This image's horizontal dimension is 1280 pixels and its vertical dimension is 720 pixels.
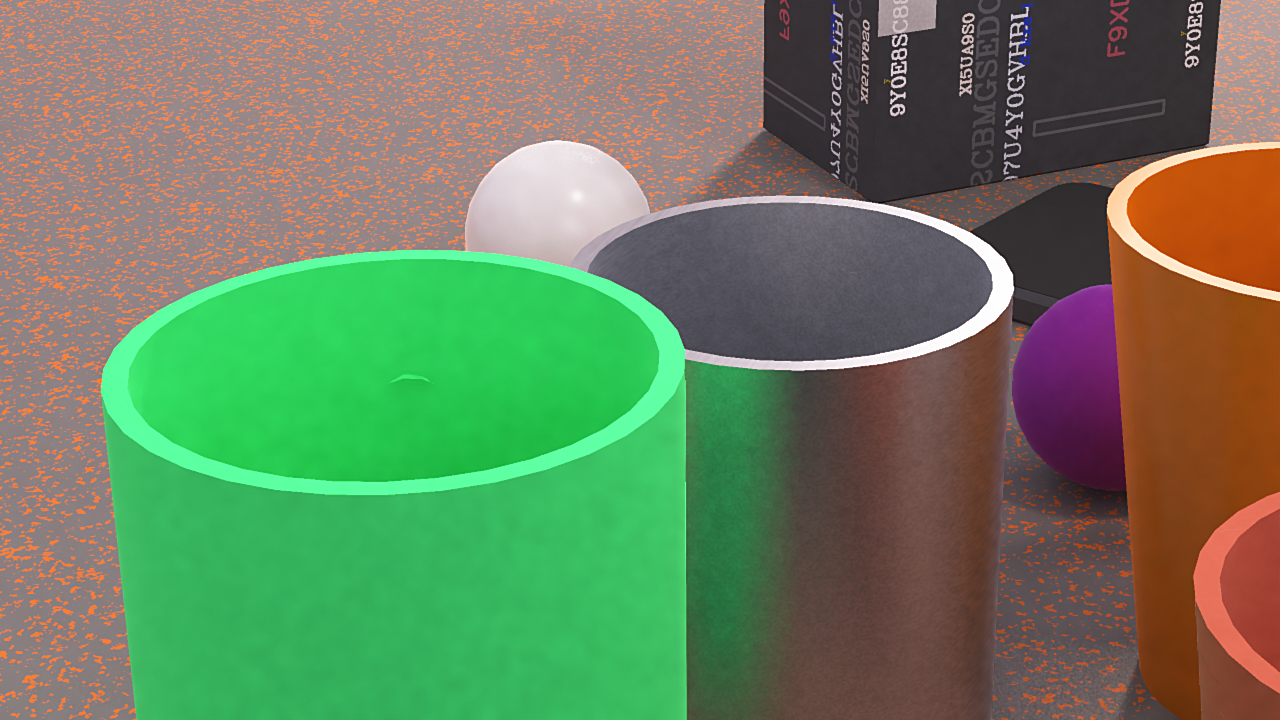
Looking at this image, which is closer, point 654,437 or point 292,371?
point 654,437

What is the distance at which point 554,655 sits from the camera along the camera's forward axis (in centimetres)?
29.1

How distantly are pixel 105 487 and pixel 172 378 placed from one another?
0.194 meters

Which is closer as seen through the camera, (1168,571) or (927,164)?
(1168,571)

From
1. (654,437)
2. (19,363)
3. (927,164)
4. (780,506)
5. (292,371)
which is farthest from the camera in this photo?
(927,164)

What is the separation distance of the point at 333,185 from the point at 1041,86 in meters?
0.177

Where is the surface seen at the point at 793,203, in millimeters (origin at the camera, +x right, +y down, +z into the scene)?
(25, -25, 424)

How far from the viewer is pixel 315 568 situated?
11.04 inches

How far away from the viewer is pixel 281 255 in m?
0.614

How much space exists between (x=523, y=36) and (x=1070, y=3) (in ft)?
0.613

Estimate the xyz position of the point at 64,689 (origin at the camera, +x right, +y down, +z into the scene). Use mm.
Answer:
(-97, 55, 441)

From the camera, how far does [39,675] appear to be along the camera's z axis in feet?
1.460

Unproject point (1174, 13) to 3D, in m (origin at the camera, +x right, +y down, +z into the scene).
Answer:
(0.133, -0.086, 0.653)

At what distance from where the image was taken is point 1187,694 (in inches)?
16.71

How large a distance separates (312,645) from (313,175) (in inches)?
15.26

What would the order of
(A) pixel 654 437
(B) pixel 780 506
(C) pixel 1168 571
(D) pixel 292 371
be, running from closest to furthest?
(A) pixel 654 437 < (D) pixel 292 371 < (B) pixel 780 506 < (C) pixel 1168 571

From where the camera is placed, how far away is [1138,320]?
1.317 ft

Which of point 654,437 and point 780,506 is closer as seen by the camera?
point 654,437

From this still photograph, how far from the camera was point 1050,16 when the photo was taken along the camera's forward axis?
0.638m

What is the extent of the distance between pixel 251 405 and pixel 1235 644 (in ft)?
0.414

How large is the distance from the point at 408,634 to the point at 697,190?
0.374m

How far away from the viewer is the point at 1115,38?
64.8cm

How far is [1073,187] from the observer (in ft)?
2.050
